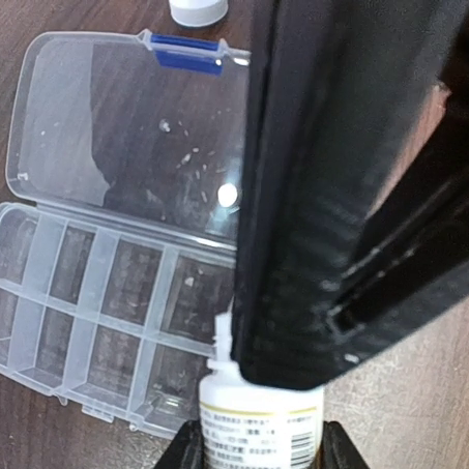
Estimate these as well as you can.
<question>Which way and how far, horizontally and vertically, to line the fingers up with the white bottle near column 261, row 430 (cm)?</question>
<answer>left 0.0, up 2.2</answer>
